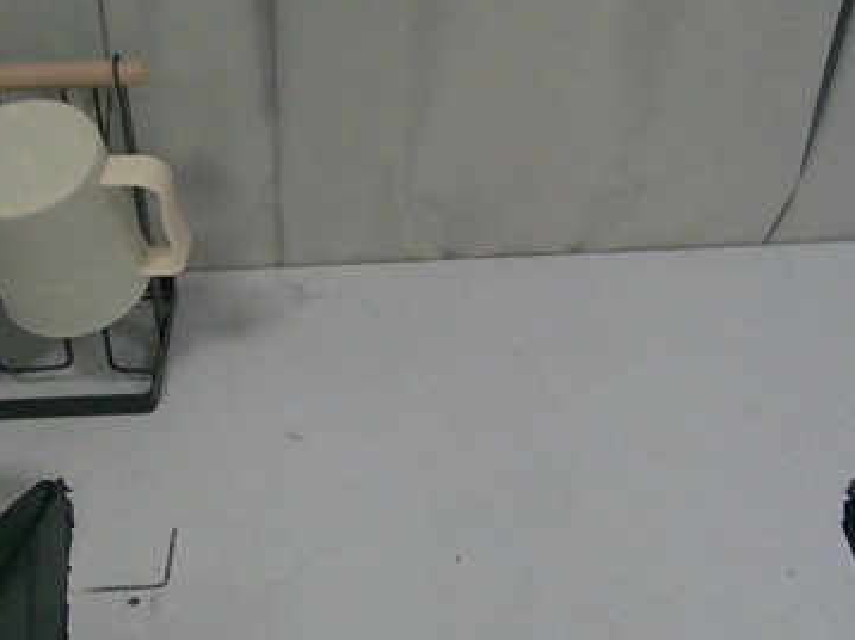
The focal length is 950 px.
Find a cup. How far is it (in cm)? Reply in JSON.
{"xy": [37, 189], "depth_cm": 42.0}
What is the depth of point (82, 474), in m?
0.481
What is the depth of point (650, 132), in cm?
58.8
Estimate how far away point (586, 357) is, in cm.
55.4
